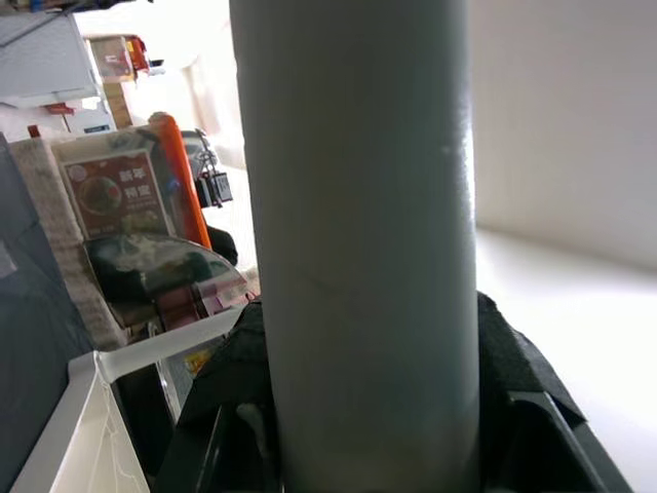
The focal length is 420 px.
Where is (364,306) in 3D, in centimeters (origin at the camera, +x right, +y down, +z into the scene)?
(0.4, 0.8, 5.6)

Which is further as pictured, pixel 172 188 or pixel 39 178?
pixel 172 188

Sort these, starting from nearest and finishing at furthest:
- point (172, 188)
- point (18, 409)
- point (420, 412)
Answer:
point (420, 412) < point (18, 409) < point (172, 188)

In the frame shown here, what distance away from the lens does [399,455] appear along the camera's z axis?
58 mm

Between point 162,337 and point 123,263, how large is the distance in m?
0.448

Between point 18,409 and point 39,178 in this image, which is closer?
point 18,409

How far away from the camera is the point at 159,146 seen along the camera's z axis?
3.427 ft

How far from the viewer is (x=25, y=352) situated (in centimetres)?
40.8

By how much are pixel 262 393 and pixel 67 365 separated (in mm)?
588

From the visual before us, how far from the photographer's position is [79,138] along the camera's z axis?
98.0 centimetres

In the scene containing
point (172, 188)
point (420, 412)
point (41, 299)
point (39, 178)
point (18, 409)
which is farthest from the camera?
point (172, 188)

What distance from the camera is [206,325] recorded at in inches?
27.67

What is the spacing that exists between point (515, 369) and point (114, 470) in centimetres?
62.0

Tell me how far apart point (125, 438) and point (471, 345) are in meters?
0.694

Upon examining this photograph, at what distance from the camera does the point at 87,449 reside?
451 millimetres

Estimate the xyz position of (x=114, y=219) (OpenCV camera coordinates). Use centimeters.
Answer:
(-53.6, -6.4, 102.2)

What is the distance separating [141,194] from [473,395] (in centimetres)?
110.8

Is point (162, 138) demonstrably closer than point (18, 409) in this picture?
No

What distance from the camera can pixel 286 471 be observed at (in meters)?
0.065

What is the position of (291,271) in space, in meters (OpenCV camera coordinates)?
(-0.006, 0.004, 0.058)

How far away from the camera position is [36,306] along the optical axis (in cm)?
48.4

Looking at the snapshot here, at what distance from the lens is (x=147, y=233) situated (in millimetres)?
1062

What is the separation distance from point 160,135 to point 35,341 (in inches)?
28.24
